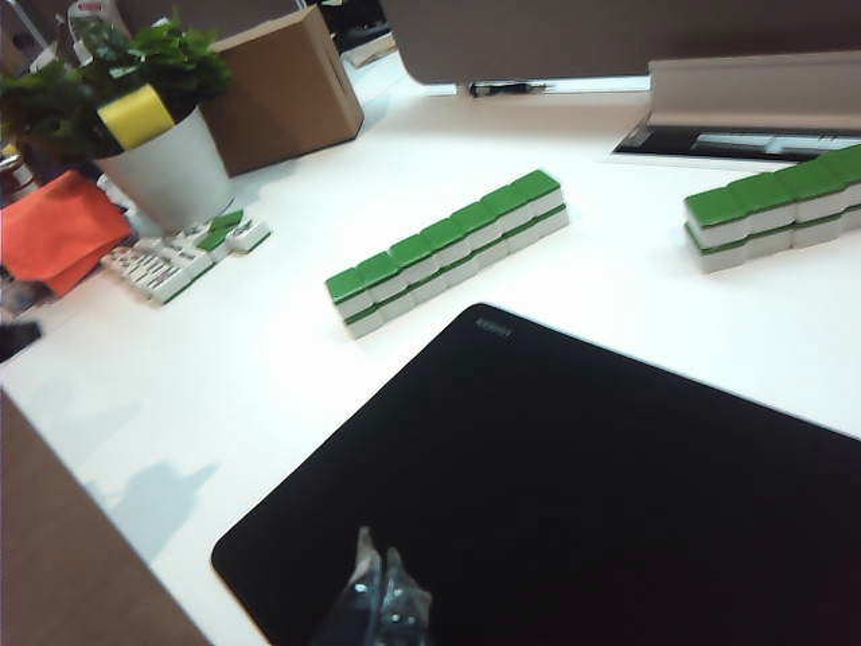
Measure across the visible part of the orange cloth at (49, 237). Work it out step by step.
Actual span ≈ 15.9 cm
Opposite edges: (9, 273), (103, 191)
Apparent span = √((103 - 9)² + (273 - 191)²) = 125 px
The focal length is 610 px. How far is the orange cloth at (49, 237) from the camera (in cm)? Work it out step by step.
Depth = focal length · actual span / apparent span = 610 · 15.9 / 125 = 77.6 cm
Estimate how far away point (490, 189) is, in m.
0.679
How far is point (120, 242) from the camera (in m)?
0.895
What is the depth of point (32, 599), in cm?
146.8
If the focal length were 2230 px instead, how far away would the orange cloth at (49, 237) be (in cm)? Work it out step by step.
Depth = focal length · actual span / apparent span = 2230 · 15.9 / 125 = 283.7 cm
